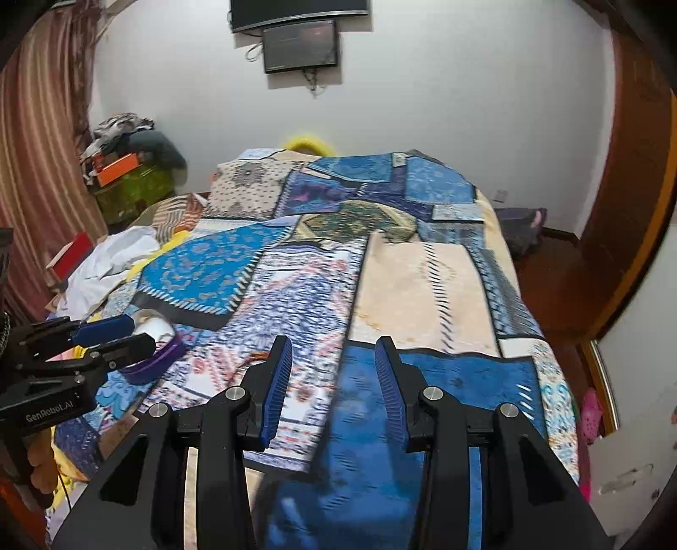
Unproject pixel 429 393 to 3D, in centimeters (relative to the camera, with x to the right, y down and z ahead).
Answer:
(3.2, 3.7, 7.5)

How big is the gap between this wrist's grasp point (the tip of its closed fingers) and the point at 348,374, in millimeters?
94

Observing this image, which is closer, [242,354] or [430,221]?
[242,354]

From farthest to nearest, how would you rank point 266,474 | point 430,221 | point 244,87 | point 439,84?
point 244,87
point 439,84
point 430,221
point 266,474

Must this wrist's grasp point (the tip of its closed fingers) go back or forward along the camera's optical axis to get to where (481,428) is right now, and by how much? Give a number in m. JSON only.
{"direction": "back", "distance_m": 0.068}

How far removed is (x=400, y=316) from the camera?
0.897 ft

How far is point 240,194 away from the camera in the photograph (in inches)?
25.35

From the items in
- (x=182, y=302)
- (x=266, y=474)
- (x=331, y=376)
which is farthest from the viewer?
(x=182, y=302)

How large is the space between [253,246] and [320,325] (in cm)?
23.7

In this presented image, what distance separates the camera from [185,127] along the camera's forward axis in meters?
1.32

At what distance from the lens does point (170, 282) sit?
36.5cm

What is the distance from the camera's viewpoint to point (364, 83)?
1089mm

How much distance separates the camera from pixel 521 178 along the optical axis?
1256mm

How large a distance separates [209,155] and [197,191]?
30.9 centimetres

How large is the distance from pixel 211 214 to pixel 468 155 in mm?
1409

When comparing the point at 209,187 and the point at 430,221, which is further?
the point at 209,187

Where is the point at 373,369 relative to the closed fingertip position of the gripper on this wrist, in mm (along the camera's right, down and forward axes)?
(37, 41, 84)

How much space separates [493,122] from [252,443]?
1689 millimetres

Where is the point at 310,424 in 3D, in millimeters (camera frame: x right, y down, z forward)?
(-14, 109, 175)

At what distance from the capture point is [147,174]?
1.28m

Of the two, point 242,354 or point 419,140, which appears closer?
point 242,354

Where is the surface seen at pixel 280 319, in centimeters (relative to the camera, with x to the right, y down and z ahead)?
(-4.9, 3.9, 25.6)

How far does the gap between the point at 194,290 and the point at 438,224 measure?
0.50 metres

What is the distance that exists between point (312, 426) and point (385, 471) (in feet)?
0.21

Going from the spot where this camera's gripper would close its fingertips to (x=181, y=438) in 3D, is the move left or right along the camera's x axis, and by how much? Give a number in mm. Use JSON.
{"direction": "left", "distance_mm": 48}

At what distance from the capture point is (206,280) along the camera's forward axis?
1.217 feet

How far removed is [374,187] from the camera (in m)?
0.69
